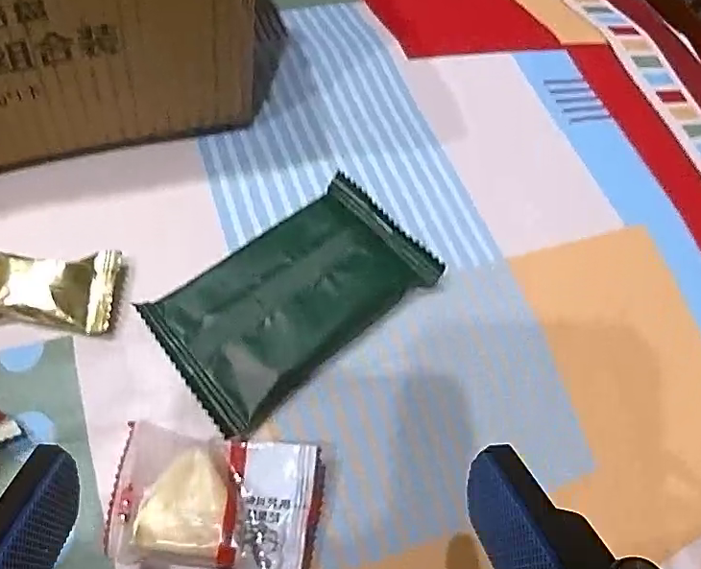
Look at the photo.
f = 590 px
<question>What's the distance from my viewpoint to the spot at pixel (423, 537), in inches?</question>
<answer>Around 6.6 in.</answer>
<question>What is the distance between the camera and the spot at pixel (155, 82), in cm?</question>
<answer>Looks like 19.5 cm.</answer>
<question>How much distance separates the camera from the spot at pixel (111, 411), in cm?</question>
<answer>Roughly 17.1 cm from the viewpoint.</answer>
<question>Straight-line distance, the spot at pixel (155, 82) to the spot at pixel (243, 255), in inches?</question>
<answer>I'd say 2.8 in.</answer>
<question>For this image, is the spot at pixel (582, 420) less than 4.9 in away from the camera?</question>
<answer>no</answer>
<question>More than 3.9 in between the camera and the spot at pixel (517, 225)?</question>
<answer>yes</answer>
